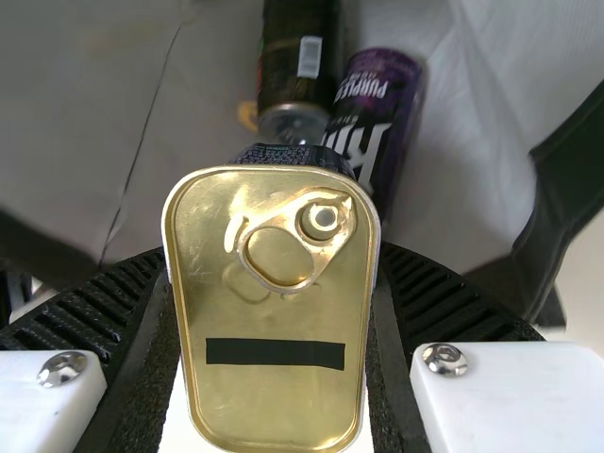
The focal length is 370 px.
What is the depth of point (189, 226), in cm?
9.3
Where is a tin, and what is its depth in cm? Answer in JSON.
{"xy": [271, 245], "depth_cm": 9.4}
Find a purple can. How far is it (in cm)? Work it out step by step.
Position in the image: (376, 104)
Opposite edges: (332, 118), (408, 141)
Span in the image = √((408 - 332)² + (141 - 118)²) = 79 px
Actual span ≈ 5.3 cm
Depth = focal length · actual span / span in the image = 370 · 5.3 / 79 = 24.8 cm
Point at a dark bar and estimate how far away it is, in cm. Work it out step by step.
Position in the image: (223, 351)
Opposite edges: (207, 349), (344, 356)
Span in the image = √((344 - 207)² + (356 - 349)²) = 137 px
Actual span ≈ 3.8 cm
Depth = focal length · actual span / span in the image = 370 · 3.8 / 137 = 10.3 cm
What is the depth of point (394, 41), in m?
0.301
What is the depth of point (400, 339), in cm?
7.6
